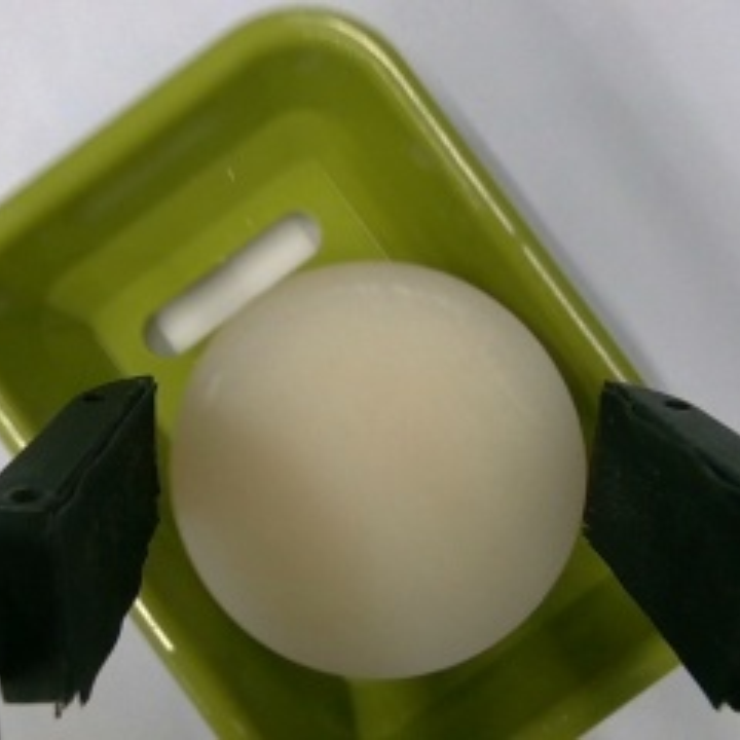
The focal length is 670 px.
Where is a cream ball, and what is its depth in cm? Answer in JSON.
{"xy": [374, 470], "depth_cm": 9.8}
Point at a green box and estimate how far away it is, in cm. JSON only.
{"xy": [16, 331], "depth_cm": 12.1}
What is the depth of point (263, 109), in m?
0.124
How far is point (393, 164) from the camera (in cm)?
12.3
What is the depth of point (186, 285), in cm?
13.7
